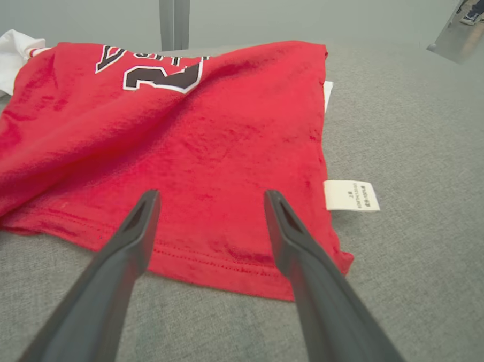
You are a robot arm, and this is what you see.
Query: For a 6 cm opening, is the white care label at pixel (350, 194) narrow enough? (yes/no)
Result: yes
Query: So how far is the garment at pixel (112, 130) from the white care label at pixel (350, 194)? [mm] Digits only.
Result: 163
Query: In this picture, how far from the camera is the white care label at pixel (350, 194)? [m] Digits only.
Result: 0.174
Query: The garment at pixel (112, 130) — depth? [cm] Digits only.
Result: 16.7
